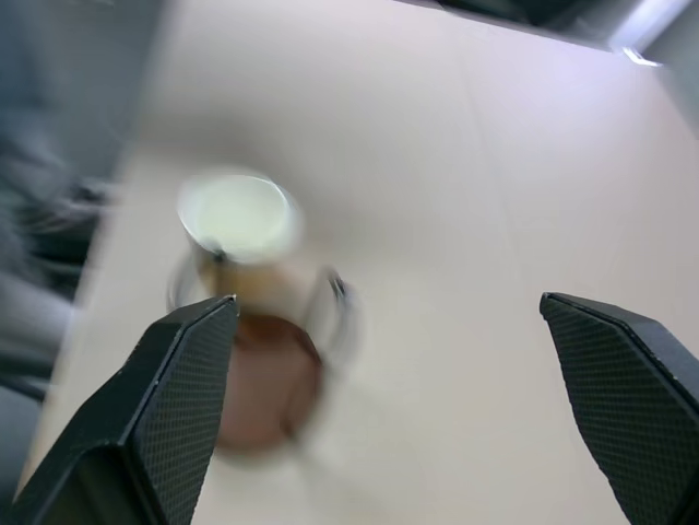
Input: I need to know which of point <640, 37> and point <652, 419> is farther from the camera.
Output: point <640, 37>
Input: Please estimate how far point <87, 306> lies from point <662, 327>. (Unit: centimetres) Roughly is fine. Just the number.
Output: 34
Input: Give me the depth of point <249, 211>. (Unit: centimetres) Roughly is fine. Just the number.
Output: 29
